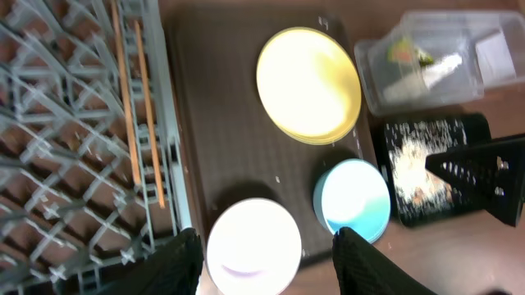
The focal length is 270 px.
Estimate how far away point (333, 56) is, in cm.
45.2
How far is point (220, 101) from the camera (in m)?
0.38
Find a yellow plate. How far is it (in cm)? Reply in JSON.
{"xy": [308, 86], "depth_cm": 43.7}
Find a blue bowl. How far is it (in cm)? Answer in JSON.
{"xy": [350, 192], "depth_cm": 43.3}
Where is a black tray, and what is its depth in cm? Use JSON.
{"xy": [247, 162], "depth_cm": 38.3}
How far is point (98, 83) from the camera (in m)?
0.32
